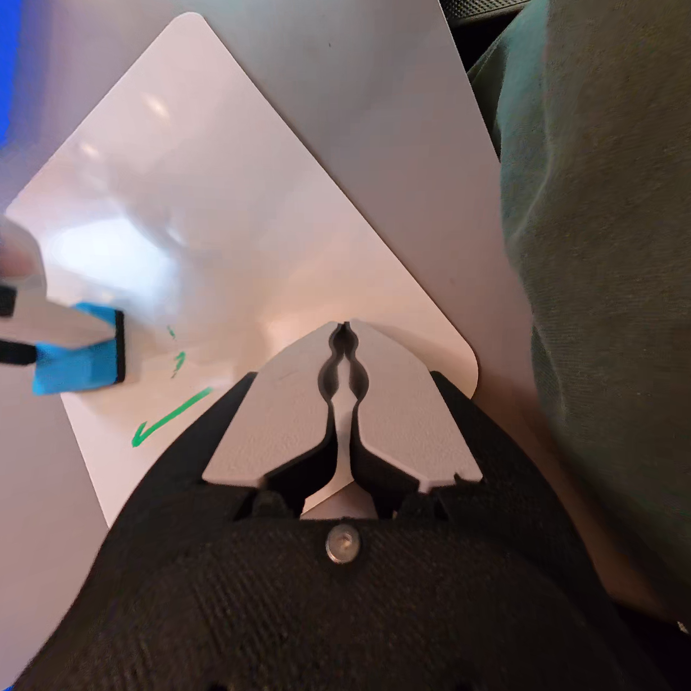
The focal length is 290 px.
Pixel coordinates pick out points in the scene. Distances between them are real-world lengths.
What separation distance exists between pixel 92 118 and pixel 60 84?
6.1 cm

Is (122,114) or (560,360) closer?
(560,360)

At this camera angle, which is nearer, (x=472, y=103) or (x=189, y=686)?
(x=189, y=686)

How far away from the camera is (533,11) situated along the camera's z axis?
133 millimetres

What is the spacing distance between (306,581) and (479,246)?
142 mm

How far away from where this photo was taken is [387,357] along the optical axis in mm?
103

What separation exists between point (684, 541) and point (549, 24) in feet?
0.510

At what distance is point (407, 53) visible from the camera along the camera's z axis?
156mm

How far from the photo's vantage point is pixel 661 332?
71 millimetres

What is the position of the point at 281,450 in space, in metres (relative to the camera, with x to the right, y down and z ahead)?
(-0.015, 0.025, 0.070)

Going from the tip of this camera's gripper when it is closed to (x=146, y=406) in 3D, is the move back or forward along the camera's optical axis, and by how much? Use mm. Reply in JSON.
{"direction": "forward", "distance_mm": 36}

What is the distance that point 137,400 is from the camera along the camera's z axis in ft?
0.599

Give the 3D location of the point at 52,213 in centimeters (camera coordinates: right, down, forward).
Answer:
(-22.6, -10.2, 22.4)

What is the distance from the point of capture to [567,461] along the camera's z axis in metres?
0.117

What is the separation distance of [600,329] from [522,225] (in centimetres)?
4.7

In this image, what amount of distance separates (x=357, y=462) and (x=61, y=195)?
30.4cm

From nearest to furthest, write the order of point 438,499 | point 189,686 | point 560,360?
point 189,686, point 438,499, point 560,360

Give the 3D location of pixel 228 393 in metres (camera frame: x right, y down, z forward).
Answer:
(-0.035, 0.014, 0.087)

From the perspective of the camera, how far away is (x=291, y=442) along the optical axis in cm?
7.2

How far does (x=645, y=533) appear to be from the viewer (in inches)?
3.54

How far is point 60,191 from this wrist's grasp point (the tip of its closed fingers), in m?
0.259

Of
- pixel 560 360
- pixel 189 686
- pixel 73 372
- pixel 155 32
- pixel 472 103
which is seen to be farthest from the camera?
pixel 155 32

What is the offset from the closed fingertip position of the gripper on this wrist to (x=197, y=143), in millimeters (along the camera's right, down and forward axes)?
(-97, -124, 46)

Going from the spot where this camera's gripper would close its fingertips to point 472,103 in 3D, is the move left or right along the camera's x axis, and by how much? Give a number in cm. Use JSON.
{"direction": "right", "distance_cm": 6.3}

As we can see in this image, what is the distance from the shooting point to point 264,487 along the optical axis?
0.063 metres

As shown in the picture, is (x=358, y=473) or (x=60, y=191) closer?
(x=358, y=473)

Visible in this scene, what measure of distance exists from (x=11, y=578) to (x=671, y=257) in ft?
1.239
